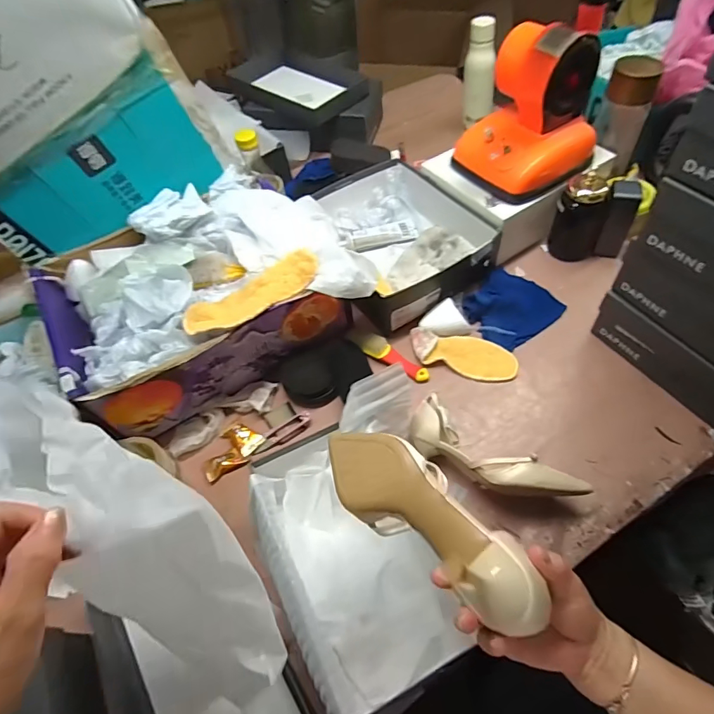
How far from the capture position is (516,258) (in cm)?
85.5

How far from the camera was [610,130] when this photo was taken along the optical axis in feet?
2.687

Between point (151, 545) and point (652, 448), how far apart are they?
24.70 inches

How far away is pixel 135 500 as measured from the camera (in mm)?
322

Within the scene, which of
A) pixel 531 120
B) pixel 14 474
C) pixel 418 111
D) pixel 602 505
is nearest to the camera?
pixel 14 474

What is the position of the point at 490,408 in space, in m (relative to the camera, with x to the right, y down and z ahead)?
(0.206, 0.079, 0.659)

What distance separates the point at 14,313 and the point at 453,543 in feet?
2.517

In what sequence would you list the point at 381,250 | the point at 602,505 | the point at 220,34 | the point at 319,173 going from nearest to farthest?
the point at 602,505, the point at 381,250, the point at 319,173, the point at 220,34

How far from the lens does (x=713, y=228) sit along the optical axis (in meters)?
0.465

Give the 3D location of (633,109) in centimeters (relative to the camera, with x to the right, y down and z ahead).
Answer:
(49.9, -44.4, 77.6)

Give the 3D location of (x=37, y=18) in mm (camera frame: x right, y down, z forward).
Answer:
(-363, -387, 555)

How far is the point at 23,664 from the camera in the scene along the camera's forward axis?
0.772 ft

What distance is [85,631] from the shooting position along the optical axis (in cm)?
52.8

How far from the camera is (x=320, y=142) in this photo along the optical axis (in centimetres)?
108.8

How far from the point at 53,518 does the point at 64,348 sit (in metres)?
0.459

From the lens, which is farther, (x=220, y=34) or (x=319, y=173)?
(x=220, y=34)

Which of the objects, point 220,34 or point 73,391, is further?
point 220,34

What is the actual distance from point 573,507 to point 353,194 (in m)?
0.690

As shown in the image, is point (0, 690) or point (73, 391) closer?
point (0, 690)

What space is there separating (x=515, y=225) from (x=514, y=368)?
12.58 inches

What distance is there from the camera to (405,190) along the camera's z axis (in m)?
0.926

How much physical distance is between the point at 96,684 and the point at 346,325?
1.851 ft

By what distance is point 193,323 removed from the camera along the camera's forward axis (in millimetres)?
633
